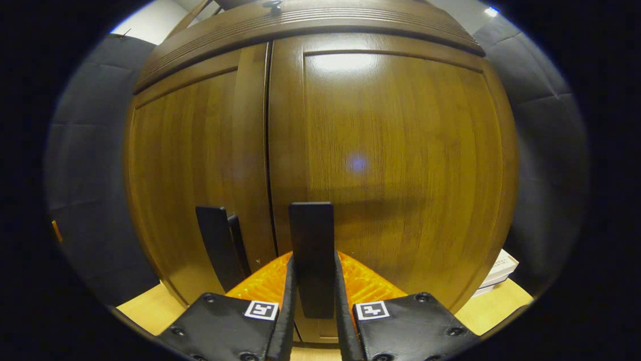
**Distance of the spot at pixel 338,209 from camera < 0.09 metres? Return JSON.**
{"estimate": false}

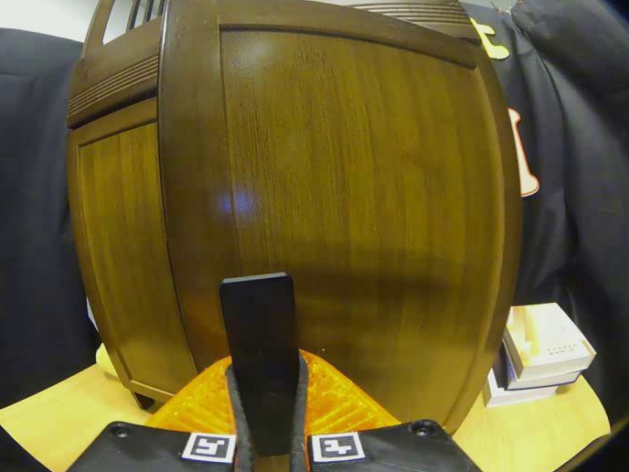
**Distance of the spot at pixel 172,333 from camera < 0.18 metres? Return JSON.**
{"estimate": false}

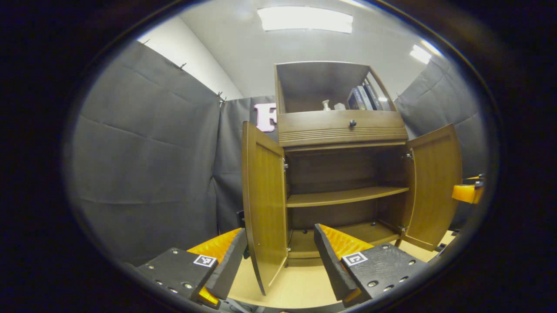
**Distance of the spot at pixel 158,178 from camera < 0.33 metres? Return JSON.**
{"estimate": false}

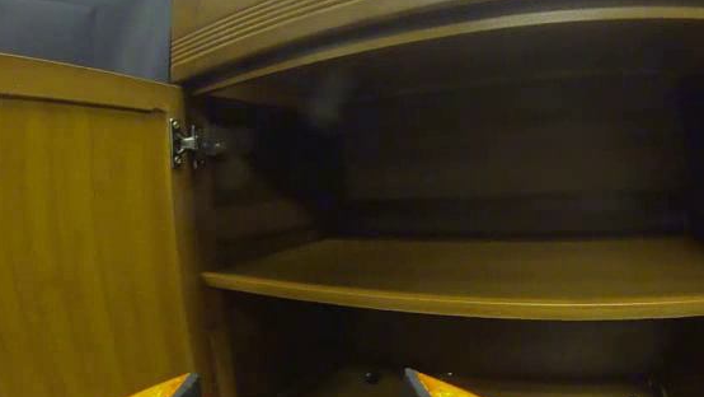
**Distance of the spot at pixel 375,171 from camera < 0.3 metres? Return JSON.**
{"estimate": false}

